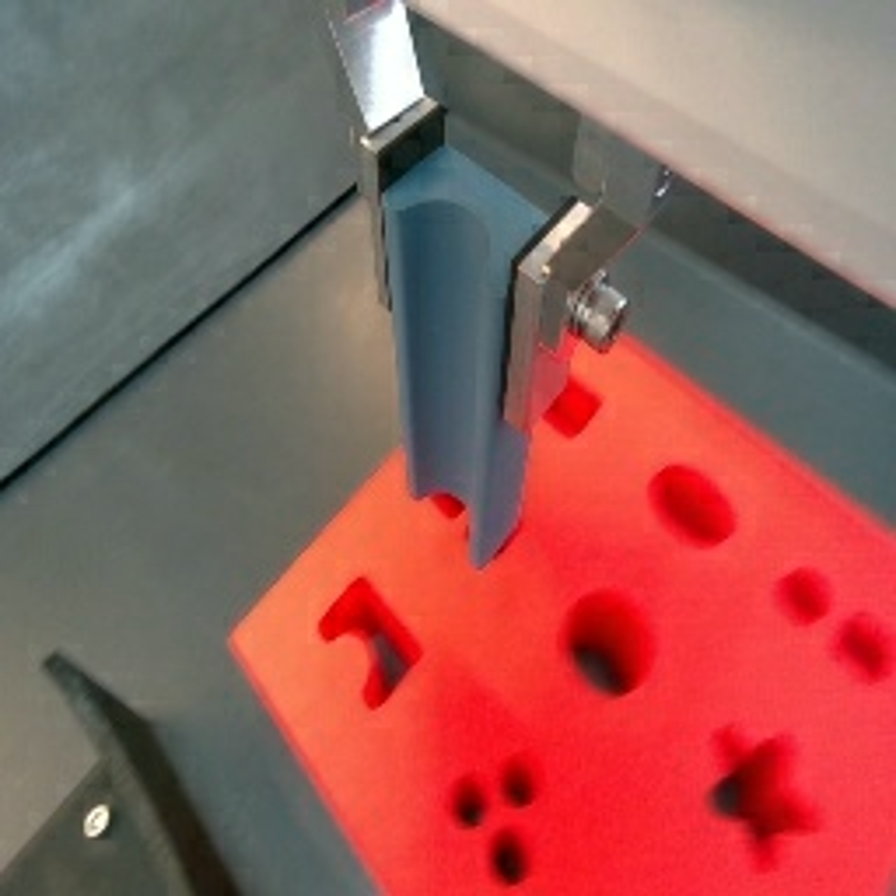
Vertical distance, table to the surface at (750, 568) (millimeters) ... 49
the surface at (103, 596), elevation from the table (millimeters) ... 0
